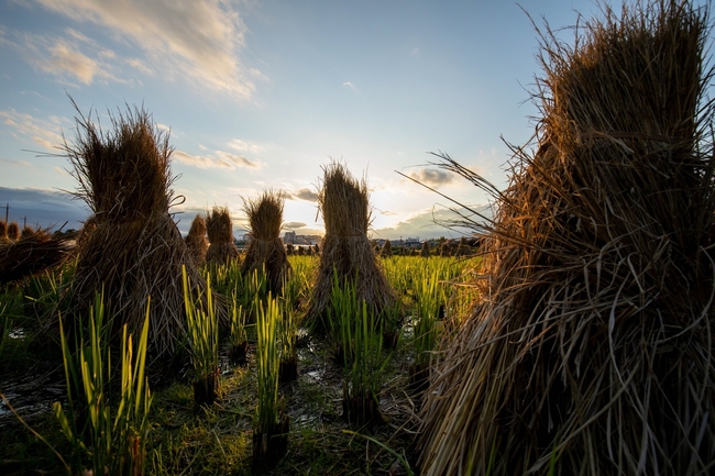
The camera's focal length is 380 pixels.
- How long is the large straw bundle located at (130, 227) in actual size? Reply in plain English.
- The longest side of the large straw bundle located at (130, 227) is approximately 98 cm.
